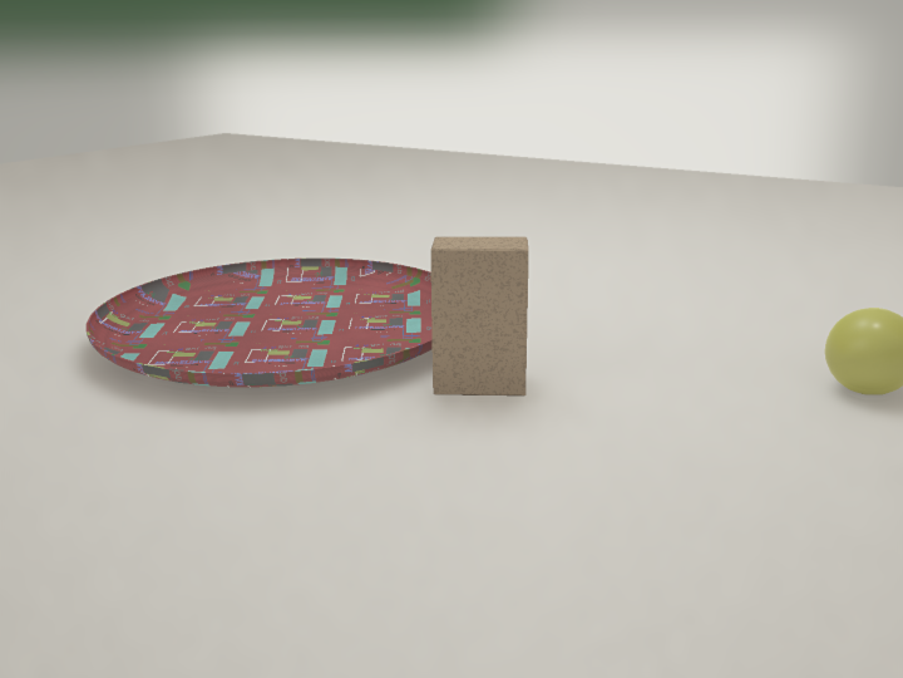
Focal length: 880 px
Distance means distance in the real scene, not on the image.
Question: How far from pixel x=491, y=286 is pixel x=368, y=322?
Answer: Approximately 136 mm.

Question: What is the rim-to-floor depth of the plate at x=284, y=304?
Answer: Approximately 13 mm.

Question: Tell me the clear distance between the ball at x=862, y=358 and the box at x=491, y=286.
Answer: Approximately 148 mm.

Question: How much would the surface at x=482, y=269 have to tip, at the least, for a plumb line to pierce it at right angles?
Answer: Approximately 90°.

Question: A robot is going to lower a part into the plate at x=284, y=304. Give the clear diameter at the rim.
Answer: Approximately 219 mm.

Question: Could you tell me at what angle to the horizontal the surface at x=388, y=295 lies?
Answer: Approximately 1°.

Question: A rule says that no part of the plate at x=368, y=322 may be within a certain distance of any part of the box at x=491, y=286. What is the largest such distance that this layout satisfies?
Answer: Approximately 5 mm.

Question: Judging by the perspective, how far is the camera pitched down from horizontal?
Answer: Approximately 20°.

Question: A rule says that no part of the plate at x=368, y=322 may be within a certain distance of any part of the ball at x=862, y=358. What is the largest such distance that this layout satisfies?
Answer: Approximately 189 mm.

